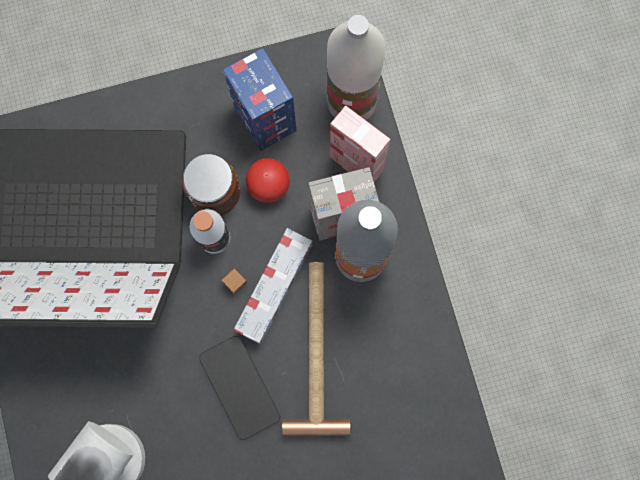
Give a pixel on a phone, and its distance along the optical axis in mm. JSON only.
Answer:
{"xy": [239, 387], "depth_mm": 1435}

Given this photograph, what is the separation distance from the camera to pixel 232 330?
146.1 cm

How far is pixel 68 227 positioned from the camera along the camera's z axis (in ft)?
4.871

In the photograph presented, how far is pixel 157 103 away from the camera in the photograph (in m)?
1.538

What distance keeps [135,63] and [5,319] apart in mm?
1192

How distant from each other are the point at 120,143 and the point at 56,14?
101.1 cm

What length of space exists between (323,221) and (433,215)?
934mm

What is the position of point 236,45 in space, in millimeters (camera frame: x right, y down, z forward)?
(-224, -522, 2324)

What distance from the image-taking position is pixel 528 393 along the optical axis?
2.145m

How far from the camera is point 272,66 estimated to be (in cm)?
136.9

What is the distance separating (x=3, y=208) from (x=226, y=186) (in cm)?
40.4

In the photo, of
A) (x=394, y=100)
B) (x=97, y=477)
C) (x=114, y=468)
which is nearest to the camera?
(x=97, y=477)

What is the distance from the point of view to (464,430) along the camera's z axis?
1427 mm

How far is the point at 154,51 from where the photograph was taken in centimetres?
232.3

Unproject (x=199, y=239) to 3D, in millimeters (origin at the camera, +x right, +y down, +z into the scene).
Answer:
(-193, -1, 1386)

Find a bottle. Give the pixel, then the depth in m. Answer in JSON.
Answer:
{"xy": [354, 67], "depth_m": 1.290}

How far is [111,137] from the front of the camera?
4.969 ft

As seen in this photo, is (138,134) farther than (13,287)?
Yes

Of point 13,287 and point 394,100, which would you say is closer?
point 13,287
